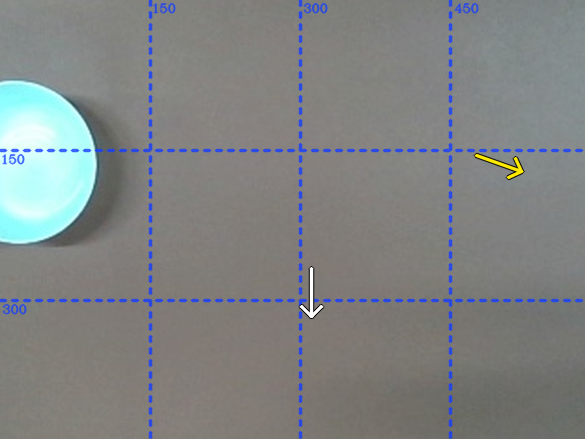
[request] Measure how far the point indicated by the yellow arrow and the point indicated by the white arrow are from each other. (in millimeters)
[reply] 199
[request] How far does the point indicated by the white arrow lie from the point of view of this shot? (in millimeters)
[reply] 564
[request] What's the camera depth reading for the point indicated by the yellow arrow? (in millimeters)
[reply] 572
